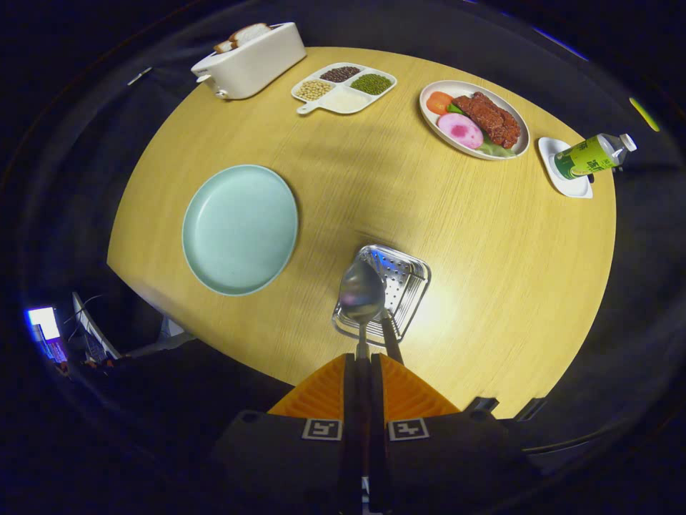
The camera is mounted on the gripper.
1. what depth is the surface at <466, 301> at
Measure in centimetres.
28
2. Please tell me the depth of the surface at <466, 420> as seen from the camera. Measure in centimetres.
5
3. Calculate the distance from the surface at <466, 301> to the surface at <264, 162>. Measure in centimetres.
38
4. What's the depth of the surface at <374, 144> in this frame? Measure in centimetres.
31
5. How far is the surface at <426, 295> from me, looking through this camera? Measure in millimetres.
288
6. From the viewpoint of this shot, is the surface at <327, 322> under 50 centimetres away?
yes
